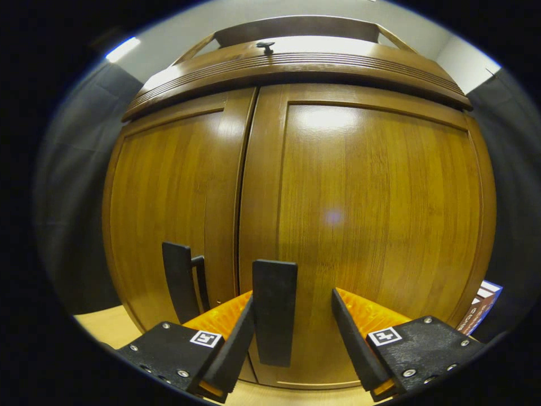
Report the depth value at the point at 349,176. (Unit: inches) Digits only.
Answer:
5.2
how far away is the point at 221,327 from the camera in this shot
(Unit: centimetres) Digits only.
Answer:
7.8
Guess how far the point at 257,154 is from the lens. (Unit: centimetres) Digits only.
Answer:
15.5
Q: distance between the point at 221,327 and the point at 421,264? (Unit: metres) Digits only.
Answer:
0.165
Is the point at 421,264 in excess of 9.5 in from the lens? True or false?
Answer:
false
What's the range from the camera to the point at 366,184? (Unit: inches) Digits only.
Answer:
5.1
